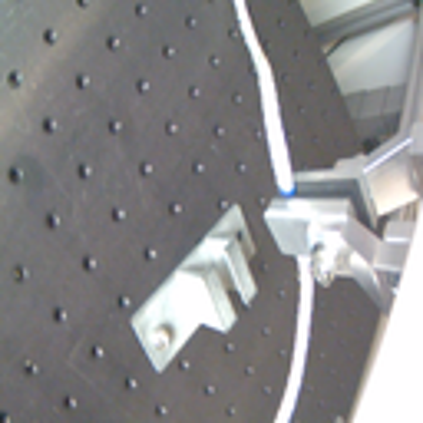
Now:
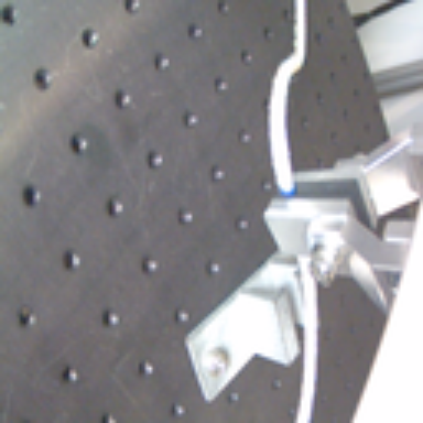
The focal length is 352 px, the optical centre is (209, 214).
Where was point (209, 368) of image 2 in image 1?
[155, 343]
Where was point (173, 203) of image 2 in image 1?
[105, 204]
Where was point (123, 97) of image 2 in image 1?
[51, 123]
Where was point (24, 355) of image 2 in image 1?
out of view
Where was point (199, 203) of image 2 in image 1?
[131, 199]
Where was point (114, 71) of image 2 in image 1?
[39, 102]
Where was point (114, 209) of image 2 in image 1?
[53, 223]
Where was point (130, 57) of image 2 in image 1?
[53, 85]
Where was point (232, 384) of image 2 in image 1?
[180, 355]
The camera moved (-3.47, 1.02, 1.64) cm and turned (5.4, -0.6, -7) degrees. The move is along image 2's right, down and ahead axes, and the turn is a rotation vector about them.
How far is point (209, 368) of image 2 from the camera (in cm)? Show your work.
Match in image 1: (155, 343)
Lens distortion: too large to triangulate
Depth ≈ 16.2 cm
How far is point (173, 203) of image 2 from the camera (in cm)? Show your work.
Match in image 1: (105, 204)
Lens distortion: small
Without the rotation = (105, 204) rotated by (-5.4, 0.6, 7) degrees = (109, 225)
Disparity in x = 109 - 173 = -64 px
Pixels from centre = 109 - 209 = -100 px
Depth = (focal length · move right - pixels from centre · move ahead) / disparity = (352 · (-3.47) - (-100) · 1.64) / (-64) = (-1221.44 - (-164)) / (-64) = -1057.44 / (-64) = 16.5 cm
